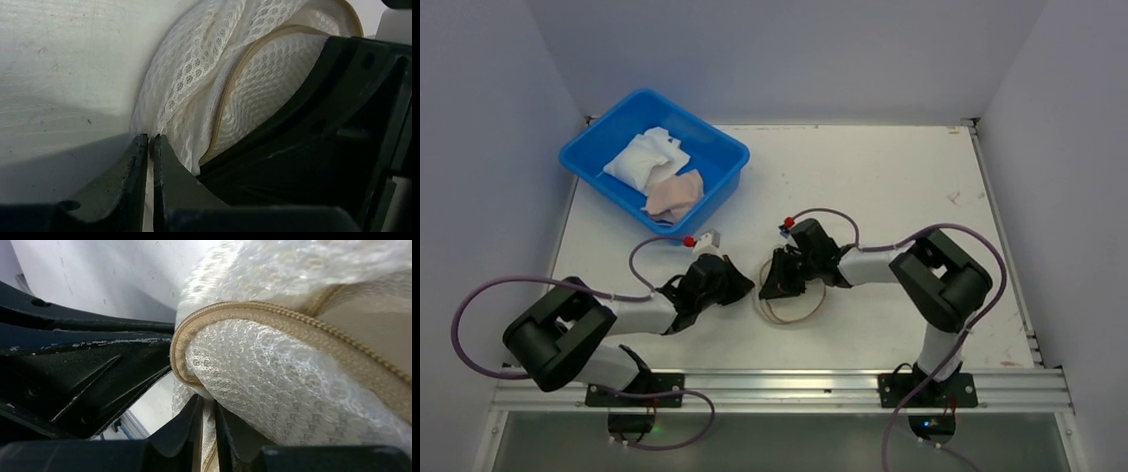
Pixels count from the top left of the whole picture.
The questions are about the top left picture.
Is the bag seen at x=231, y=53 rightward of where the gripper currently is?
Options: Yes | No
Yes
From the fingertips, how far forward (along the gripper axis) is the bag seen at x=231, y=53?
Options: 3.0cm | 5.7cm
3.0cm
